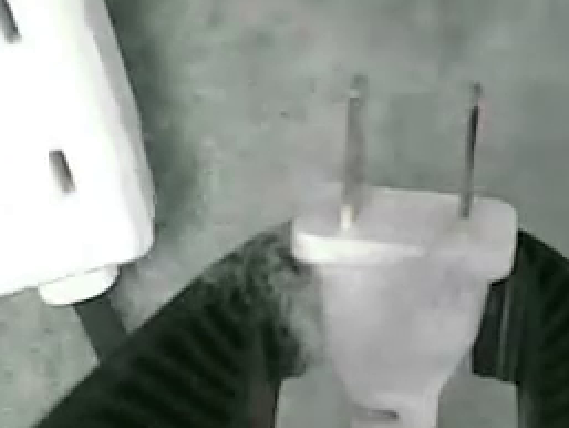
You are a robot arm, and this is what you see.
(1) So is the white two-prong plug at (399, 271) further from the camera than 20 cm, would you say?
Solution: no
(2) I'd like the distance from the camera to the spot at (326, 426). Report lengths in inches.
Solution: about 7.4 in
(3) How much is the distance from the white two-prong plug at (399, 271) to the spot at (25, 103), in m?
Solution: about 0.053 m
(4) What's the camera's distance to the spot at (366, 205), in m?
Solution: about 0.123 m
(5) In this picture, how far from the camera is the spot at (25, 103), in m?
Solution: about 0.134 m
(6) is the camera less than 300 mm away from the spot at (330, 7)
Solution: yes
